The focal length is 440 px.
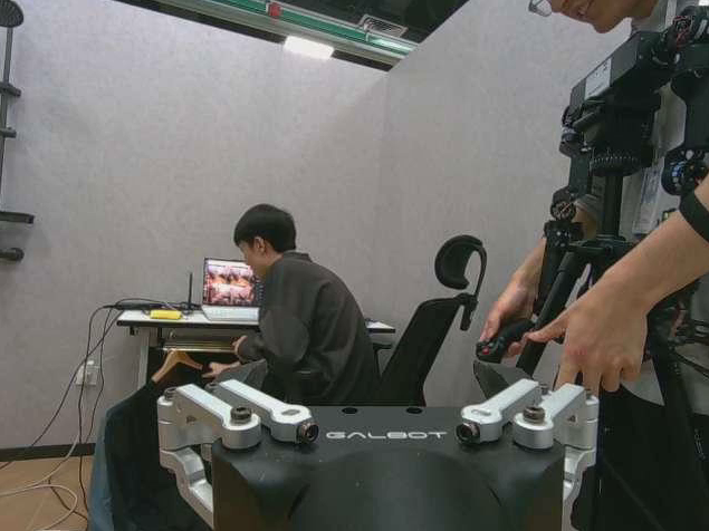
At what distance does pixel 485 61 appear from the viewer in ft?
5.62

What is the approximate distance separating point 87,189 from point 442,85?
5.654 feet

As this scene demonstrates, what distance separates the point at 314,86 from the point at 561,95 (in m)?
1.45

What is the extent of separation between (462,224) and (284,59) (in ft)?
4.53

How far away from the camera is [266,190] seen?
7.675 ft

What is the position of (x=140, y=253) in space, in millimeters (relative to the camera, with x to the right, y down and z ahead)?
(-1052, -58, 2117)

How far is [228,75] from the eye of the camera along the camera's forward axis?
2.25 meters

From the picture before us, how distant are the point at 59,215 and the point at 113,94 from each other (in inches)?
24.79

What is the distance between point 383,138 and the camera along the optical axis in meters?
2.56

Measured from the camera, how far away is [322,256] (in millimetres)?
2449

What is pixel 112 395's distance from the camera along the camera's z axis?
2073 millimetres

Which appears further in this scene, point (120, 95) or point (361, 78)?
point (361, 78)

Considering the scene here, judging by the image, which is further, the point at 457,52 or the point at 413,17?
the point at 413,17

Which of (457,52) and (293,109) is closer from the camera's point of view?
(457,52)

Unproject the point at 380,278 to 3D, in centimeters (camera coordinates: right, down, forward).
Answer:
(14.2, 7.1, 245.3)

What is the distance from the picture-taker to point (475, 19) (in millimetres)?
1789

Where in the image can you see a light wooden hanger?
(168,363)

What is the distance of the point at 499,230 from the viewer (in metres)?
1.57
